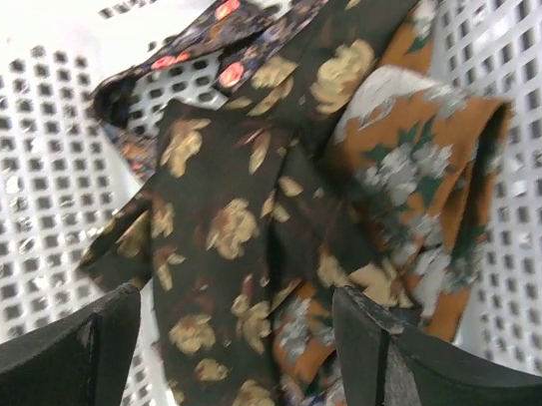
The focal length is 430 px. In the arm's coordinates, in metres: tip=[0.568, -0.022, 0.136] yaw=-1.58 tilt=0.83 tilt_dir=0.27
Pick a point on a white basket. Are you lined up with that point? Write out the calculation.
White basket: pixel (7, 59)
Where the gripper would land if it went straight down: (276, 269)
Error right in the image ≈ -0.135 m
Error up in the image ≈ 0.106 m
Image right, in the arm's axes = (cos(yaw), sin(yaw)) = (cos(-1.58), sin(-1.58)) = (-0.009, -1.000)
Image up, in the arm's axes = (-sin(yaw), cos(yaw)) = (1.000, -0.009)
Move = error right × image right + error up × image up = -0.135 × (-0.009, -1.000) + 0.106 × (1.000, -0.009) = (0.107, 0.134) m
New position = tip + move = (0.568, -0.022) + (0.107, 0.134) = (0.675, 0.112) m
Distance to move = √(0.107² + 0.134²) = 0.171 m
Lined up (within 0.02 m)? 0.171 ≥ 0.02, so no
